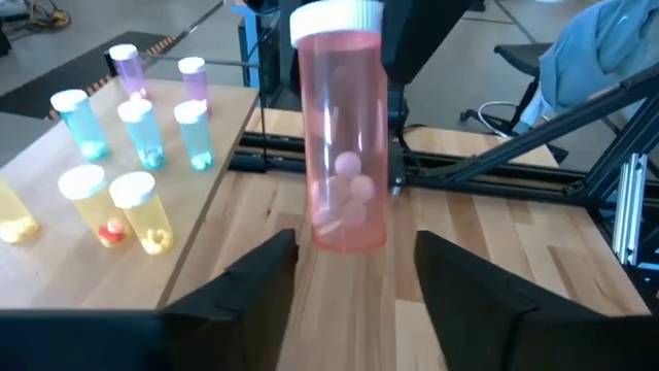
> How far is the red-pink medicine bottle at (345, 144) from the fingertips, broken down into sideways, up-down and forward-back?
Left 0.6 centimetres; up 3.6 centimetres; back 1.1 centimetres
